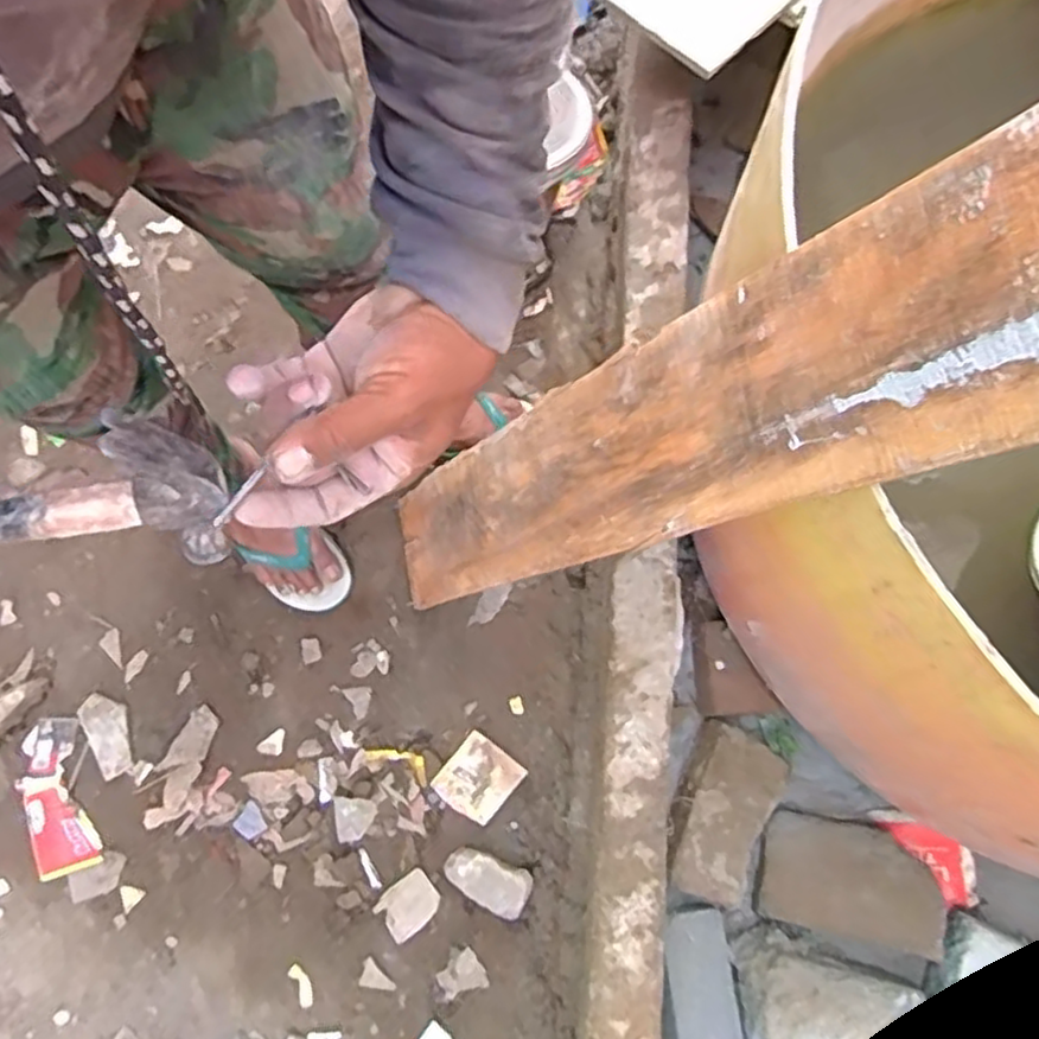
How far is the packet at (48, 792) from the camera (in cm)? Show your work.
Edge pixels: (39, 719), (72, 873)
Actual size ≈ 21.7 cm
Size in the image = √((72 - 39)² + (873 - 719)²) = 157 px
Focal length ≈ 830 px
Depth = focal length · actual size / size in the image = 830 · 21.7 / 157 = 114.7 cm
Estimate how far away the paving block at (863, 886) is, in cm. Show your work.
Edge pixels: (762, 861), (946, 906)
Actual size ≈ 21.4 cm
Size in the image = √((946 - 762)² + (906 - 861)²) = 189 px
Depth = focal length · actual size / size in the image = 830 · 21.4 / 189 = 94.0 cm
